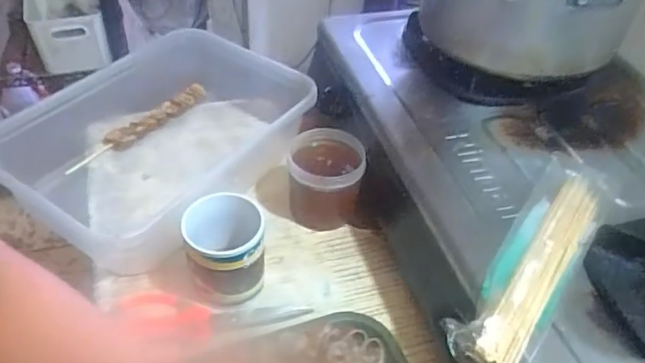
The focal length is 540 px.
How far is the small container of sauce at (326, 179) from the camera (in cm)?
64.1
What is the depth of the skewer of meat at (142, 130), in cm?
73.8
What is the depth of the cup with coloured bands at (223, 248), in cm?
55.4
